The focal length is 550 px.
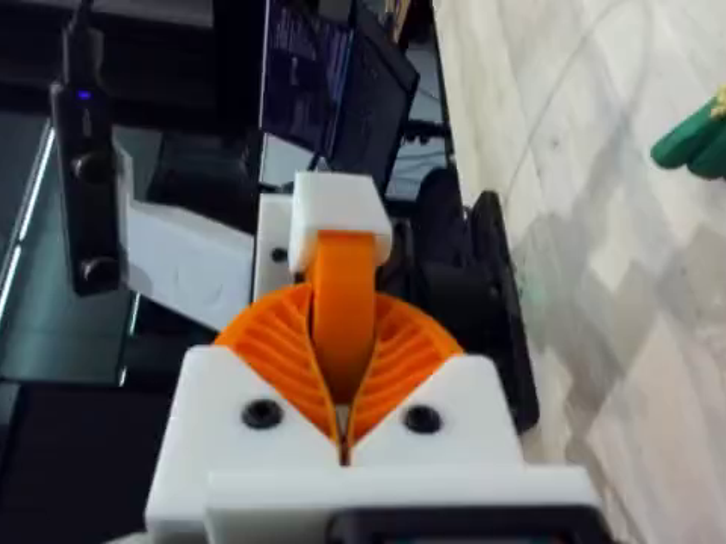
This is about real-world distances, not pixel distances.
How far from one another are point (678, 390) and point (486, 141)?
30.8cm

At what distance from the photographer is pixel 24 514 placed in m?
1.43

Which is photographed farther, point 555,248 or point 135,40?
point 135,40

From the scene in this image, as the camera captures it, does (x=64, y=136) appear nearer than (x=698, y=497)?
No

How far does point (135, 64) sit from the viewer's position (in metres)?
2.83

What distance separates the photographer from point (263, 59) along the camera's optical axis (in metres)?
1.14

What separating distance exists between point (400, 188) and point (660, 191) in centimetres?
250.0

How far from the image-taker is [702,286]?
25.4cm

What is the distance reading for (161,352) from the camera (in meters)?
2.61

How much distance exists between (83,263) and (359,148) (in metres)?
0.85

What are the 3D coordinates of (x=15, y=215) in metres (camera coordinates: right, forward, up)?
(-1.717, 2.634, 0.280)

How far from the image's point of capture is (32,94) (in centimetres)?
272.2

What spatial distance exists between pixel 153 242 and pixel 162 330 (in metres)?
2.51

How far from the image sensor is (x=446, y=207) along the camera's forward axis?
66.72 inches

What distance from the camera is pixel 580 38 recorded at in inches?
14.58

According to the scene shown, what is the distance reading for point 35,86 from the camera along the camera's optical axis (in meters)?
2.68

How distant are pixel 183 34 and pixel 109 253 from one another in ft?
9.92

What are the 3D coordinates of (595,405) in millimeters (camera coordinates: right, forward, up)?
(130, 320, -75)

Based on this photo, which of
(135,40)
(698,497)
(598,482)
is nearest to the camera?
(698,497)

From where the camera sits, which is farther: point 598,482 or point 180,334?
point 180,334

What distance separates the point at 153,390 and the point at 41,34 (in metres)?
2.19

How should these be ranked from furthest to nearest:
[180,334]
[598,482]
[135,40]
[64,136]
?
[135,40]
[180,334]
[598,482]
[64,136]

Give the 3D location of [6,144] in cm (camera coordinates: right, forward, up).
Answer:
(-183.3, 273.2, 65.8)
